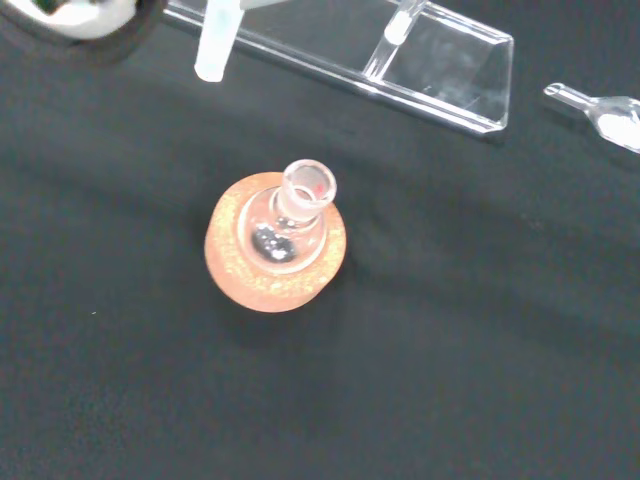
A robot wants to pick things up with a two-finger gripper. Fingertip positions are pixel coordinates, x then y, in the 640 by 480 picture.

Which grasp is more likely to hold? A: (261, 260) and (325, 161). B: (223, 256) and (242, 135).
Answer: A

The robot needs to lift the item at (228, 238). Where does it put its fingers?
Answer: [[238, 165], [360, 233]]

